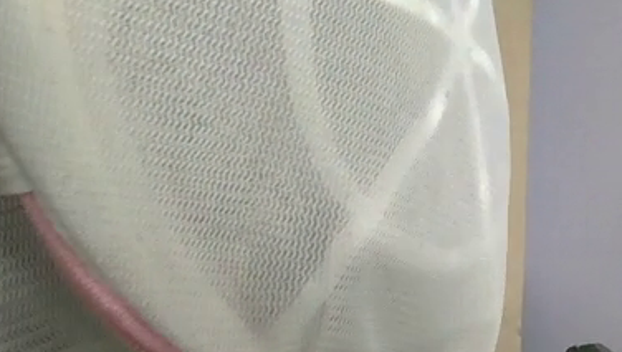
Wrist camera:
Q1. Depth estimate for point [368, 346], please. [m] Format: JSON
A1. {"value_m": 0.123}

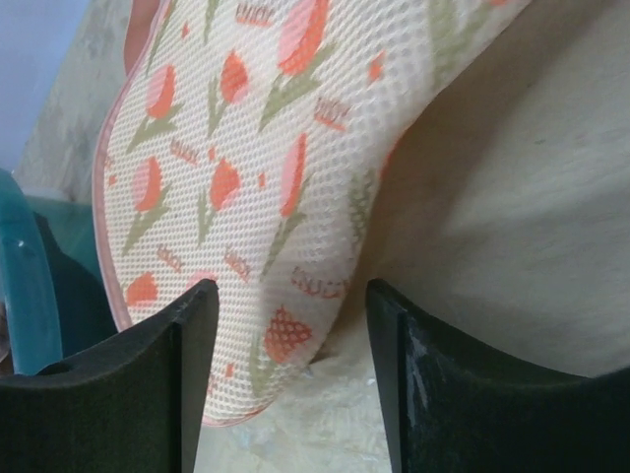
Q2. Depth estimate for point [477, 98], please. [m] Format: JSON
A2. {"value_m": 0.126}

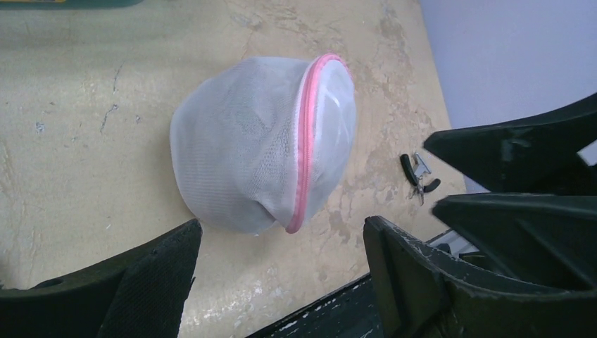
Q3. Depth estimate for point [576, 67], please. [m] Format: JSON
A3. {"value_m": 0.526}

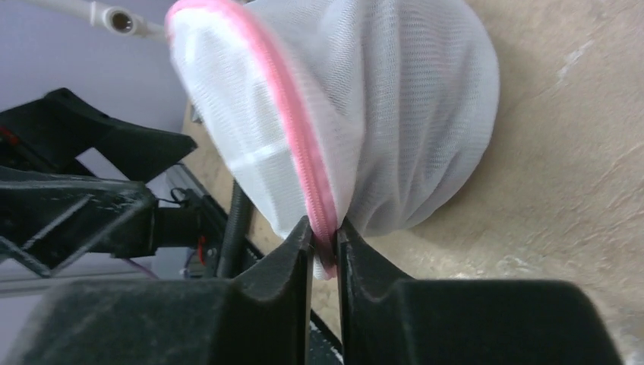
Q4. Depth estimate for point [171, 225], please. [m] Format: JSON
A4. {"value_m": 0.482}

